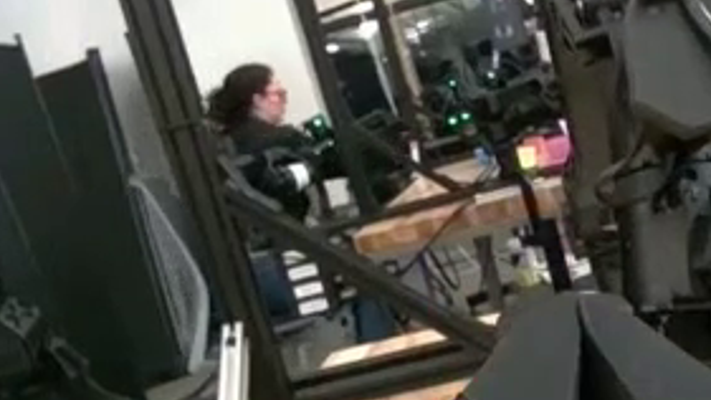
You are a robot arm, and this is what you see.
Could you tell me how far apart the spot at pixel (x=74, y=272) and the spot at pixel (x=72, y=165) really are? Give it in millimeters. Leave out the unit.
488
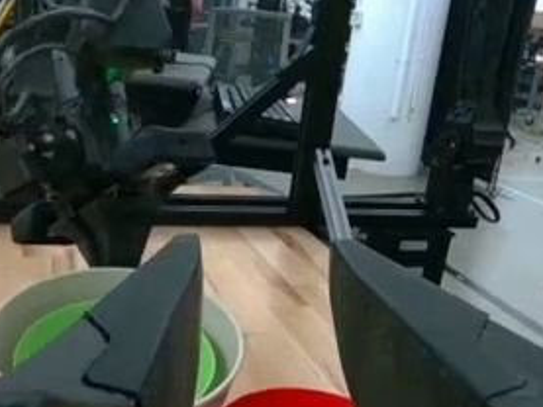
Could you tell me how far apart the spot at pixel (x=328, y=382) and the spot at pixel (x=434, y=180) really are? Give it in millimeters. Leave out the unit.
532
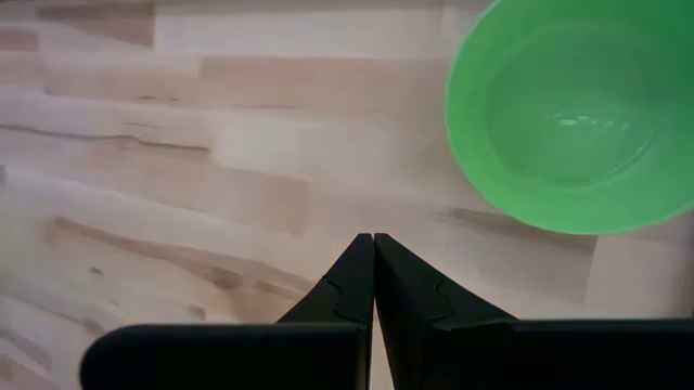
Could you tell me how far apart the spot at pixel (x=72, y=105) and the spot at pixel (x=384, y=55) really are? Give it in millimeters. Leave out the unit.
330
